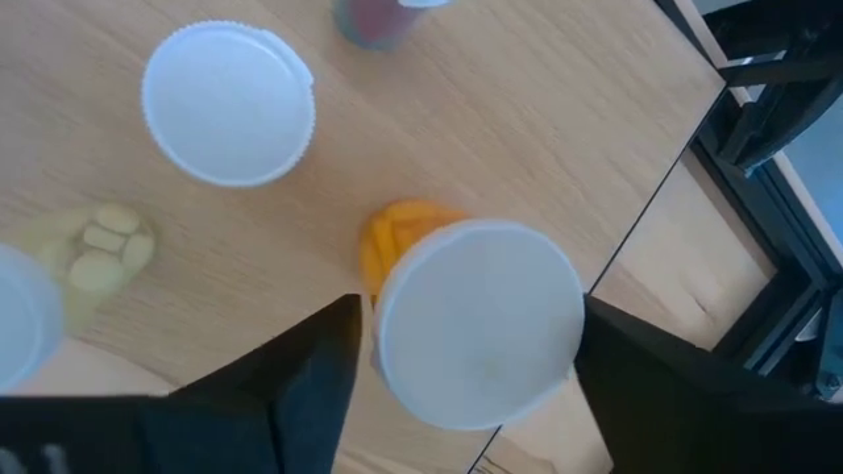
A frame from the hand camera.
remaining stroke from the jaw tips to the red-filled bottle: 0.023 metres
fingertip aim correction toward the red-filled bottle: left by 0.023 metres, up by 0.069 metres
